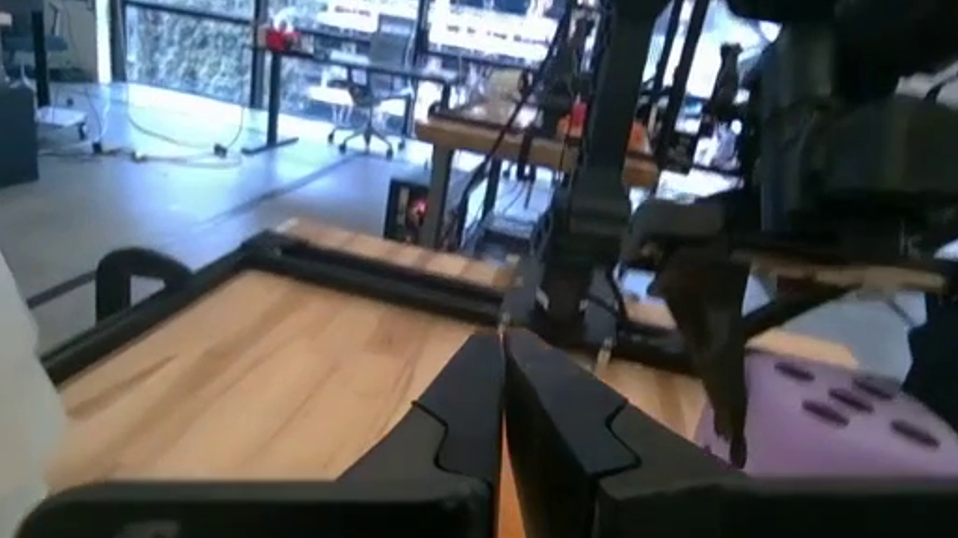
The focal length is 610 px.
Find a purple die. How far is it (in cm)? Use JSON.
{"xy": [835, 423], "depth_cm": 23.1}
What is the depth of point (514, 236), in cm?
278.4
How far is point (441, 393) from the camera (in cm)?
7.9
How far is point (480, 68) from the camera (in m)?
4.301
